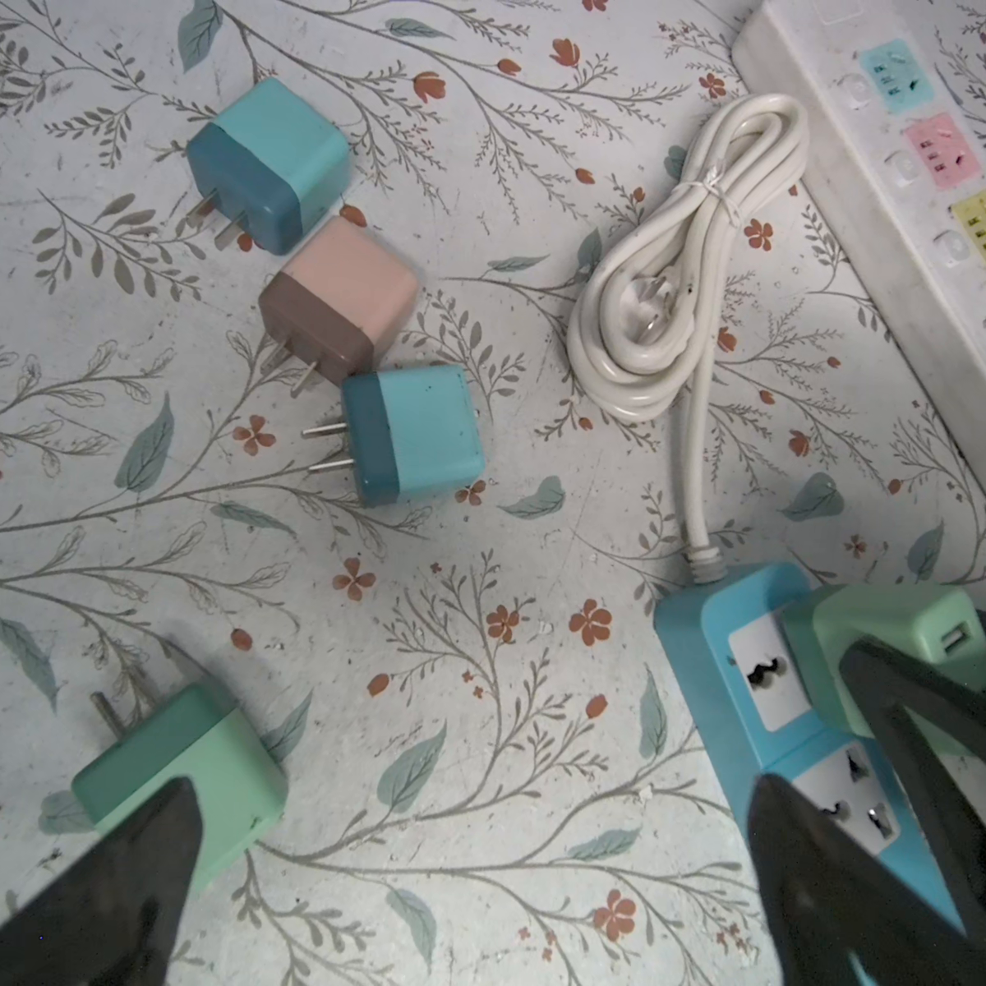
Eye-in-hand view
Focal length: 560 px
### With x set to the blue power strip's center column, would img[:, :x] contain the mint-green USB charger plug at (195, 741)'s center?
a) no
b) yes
b

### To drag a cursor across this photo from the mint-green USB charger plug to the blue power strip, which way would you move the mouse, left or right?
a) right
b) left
a

